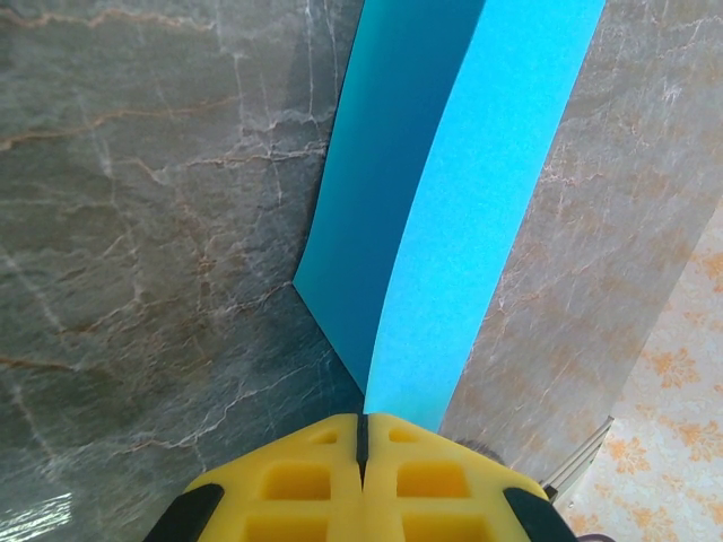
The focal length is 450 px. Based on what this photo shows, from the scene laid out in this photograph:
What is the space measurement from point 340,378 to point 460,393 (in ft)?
0.288

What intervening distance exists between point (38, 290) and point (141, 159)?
0.025 m

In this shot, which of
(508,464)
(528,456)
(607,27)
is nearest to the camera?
(607,27)

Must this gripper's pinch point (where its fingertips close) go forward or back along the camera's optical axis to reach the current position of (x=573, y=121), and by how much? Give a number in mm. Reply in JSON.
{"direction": "forward", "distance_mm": 71}

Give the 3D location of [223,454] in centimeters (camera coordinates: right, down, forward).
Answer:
(-3.2, 4.5, 10.8)

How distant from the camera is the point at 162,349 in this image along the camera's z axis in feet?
0.278

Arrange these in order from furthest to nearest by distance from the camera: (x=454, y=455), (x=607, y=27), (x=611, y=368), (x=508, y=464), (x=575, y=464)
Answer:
(x=575, y=464) → (x=611, y=368) → (x=508, y=464) → (x=607, y=27) → (x=454, y=455)

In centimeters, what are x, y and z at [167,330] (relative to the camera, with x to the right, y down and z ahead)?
(-3.6, 1.1, 8.4)

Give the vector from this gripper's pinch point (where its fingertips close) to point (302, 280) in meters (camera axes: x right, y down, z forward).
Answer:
(-0.013, -0.033, 0.005)

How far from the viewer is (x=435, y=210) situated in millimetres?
87

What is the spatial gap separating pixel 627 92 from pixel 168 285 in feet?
0.662

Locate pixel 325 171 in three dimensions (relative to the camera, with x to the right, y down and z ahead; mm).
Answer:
(-6, -21, 92)

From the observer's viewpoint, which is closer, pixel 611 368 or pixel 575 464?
pixel 611 368

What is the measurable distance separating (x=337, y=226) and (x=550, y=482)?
49.1 cm

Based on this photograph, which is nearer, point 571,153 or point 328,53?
point 328,53

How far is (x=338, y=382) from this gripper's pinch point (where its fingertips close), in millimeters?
36

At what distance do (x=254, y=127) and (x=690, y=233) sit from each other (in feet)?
1.669

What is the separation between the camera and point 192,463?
0.102 metres

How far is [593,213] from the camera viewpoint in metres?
0.220

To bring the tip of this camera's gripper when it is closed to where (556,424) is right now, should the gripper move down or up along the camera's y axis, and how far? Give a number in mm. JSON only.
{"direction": "down", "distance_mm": 91}

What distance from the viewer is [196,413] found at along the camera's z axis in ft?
0.318

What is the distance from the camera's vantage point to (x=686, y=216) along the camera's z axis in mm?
393

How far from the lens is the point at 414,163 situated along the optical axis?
0.081 meters

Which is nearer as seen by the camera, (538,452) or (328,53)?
(328,53)

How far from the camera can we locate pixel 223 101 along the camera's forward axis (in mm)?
74

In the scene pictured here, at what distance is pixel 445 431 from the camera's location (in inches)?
8.01

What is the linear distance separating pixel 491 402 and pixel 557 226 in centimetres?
9.7
